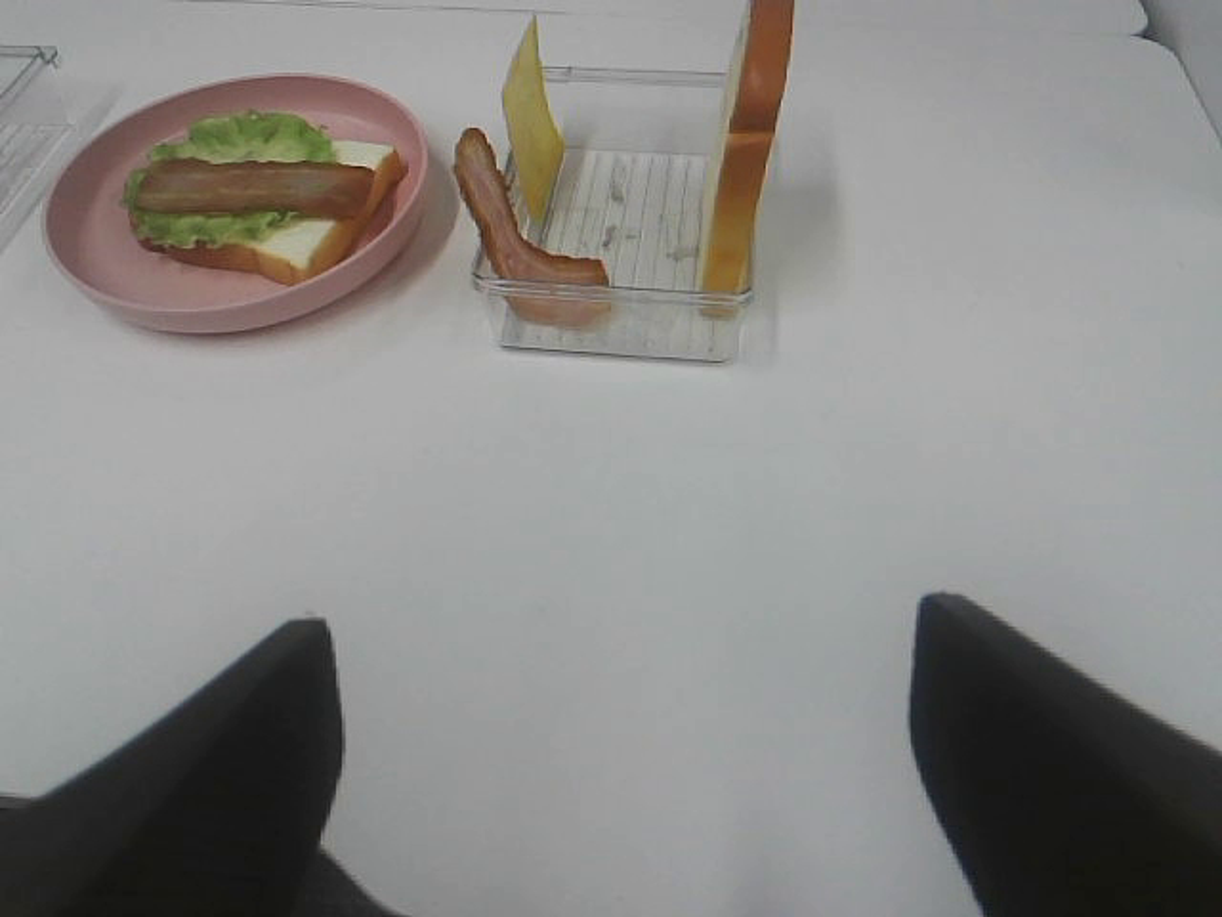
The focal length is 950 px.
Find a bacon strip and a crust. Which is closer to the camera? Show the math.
Bacon strip: at (180, 186), depth ≈ 51.9 cm
Crust: at (732, 201), depth ≈ 43.2 cm
Comparison: 43.2 < 51.9
Closer to the camera: crust
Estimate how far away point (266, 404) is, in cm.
45.8
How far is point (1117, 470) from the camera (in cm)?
42.0
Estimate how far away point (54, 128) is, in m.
0.608
